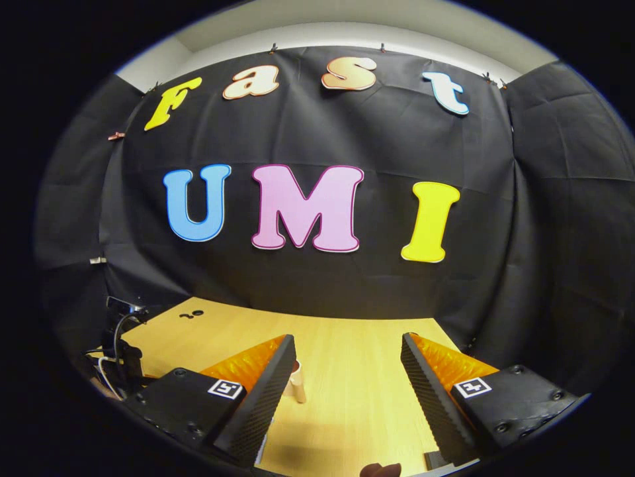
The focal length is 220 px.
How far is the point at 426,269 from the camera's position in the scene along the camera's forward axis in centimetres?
65.0

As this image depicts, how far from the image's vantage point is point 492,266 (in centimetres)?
59.1

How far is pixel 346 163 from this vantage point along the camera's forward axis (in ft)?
2.035

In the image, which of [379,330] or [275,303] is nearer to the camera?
[379,330]

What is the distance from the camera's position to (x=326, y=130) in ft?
1.991

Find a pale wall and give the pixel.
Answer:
[345, 30]

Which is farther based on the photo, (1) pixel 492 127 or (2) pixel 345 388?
(1) pixel 492 127

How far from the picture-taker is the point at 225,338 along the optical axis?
23.06 inches

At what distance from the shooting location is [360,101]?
1.878ft

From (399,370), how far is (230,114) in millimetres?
1068

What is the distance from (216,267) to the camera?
74.0cm

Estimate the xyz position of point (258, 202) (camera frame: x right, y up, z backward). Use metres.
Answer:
(-0.192, 0.131, -0.661)

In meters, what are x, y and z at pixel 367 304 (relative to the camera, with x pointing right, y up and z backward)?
(0.173, -0.266, -0.711)

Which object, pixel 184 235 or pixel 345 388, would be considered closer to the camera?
pixel 345 388

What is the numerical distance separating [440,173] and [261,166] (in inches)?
22.88

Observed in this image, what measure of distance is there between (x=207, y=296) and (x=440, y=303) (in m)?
0.962

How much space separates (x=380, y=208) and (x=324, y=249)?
0.227 meters

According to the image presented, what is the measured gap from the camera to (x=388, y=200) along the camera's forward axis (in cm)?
62.5

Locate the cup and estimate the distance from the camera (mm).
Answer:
[297,384], 309 mm
